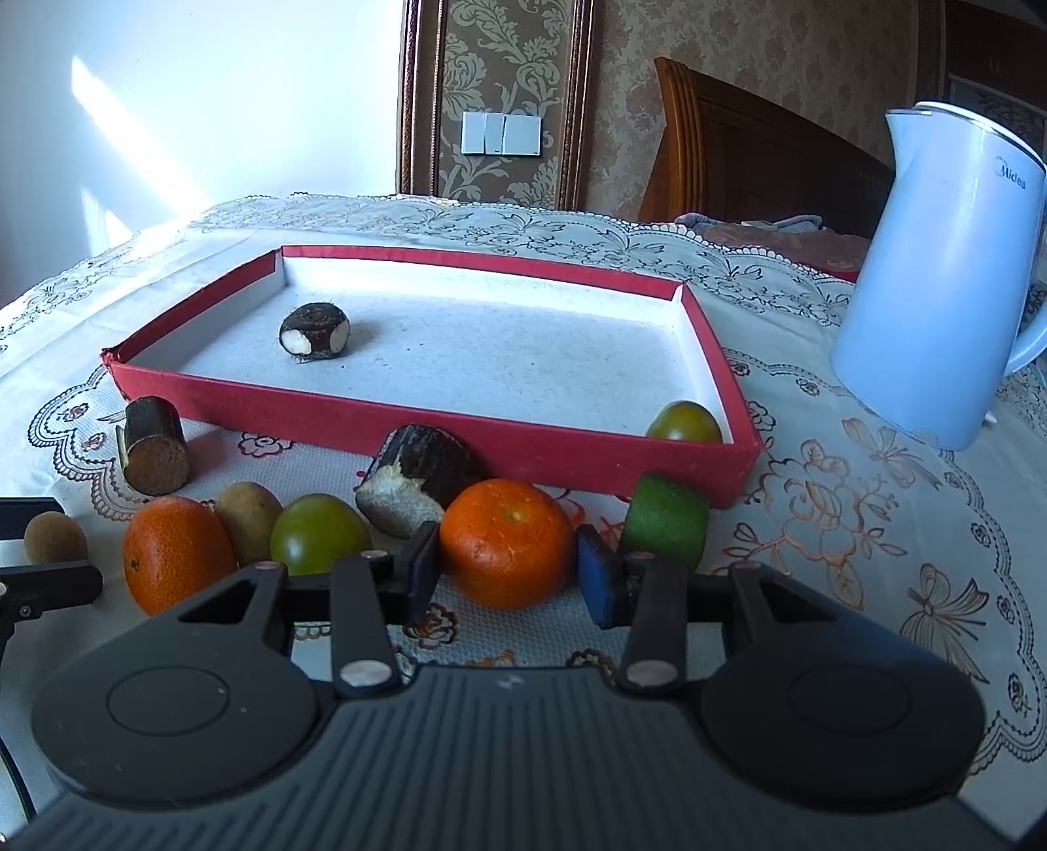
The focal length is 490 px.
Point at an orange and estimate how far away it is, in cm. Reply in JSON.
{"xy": [507, 539], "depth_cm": 12.6}
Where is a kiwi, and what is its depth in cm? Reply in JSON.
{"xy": [248, 509], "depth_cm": 14.6}
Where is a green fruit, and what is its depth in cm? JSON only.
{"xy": [318, 530], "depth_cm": 13.9}
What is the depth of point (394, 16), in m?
0.67
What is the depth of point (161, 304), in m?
0.34
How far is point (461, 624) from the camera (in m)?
0.15
